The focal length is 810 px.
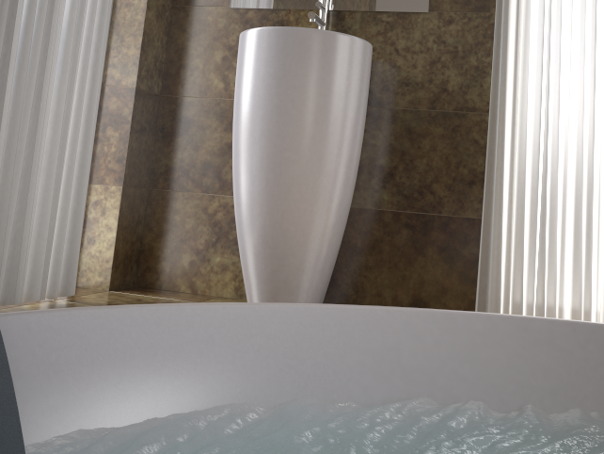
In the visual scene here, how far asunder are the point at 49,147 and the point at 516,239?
58.7 inches

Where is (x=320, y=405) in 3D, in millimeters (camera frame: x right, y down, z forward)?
(27, 244, 1238)

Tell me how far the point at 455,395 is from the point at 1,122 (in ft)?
4.61

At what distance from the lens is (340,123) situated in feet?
8.43

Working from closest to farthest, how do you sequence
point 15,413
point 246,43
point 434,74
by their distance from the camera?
1. point 15,413
2. point 246,43
3. point 434,74

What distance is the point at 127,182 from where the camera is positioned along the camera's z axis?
9.76 ft

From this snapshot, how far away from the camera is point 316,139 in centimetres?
254

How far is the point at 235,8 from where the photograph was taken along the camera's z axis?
304 centimetres

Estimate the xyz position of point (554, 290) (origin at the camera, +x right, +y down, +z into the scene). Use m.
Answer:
(0.81, 0.20, 2.69)

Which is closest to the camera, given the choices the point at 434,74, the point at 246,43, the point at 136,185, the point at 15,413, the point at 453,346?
the point at 15,413

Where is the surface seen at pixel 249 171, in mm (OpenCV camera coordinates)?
(-165, -173, 2600)

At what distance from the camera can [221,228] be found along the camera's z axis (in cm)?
306

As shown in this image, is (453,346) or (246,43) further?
(246,43)

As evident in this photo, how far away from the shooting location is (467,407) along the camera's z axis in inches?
51.0

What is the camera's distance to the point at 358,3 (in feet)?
9.50

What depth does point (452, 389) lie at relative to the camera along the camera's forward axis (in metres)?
1.34

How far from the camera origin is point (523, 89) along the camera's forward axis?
2698 millimetres

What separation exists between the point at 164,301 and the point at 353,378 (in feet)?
5.25

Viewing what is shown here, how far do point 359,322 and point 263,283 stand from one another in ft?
4.28

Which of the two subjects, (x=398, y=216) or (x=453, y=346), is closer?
(x=453, y=346)

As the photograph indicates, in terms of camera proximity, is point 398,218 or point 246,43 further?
point 398,218

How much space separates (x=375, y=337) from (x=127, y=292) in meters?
1.77

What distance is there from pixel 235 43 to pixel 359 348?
1.95 metres
